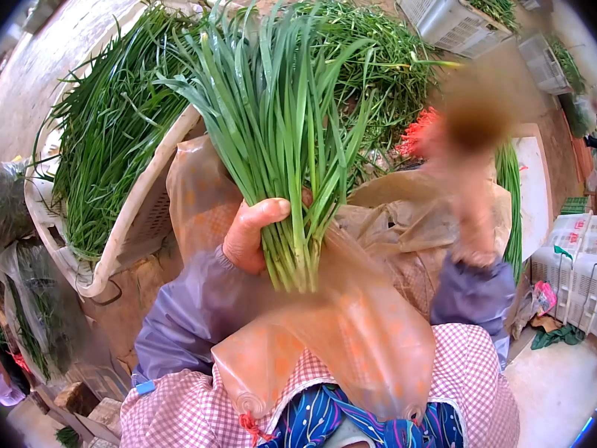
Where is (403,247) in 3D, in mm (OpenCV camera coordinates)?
(187, 42, 377)

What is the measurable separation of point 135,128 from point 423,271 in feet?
1.993

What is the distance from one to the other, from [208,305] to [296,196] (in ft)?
0.492

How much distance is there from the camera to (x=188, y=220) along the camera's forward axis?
0.277 metres

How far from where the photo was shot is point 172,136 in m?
0.305

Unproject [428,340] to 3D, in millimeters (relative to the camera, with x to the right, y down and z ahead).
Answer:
(136, 121, 188)

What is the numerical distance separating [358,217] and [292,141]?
33.7 cm

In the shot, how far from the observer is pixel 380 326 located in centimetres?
19.7

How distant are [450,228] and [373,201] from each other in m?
0.255

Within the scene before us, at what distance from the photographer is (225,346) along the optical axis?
0.191 meters

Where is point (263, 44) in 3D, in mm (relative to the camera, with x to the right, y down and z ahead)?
(-46, -238, 232)

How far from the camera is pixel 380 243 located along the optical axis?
1.453 feet

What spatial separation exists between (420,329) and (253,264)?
0.675 ft

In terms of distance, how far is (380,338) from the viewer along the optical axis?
18.4 centimetres

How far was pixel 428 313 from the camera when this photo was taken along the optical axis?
0.328m

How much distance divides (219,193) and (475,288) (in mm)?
343

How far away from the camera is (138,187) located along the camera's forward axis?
30.3 centimetres

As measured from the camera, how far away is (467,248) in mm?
218
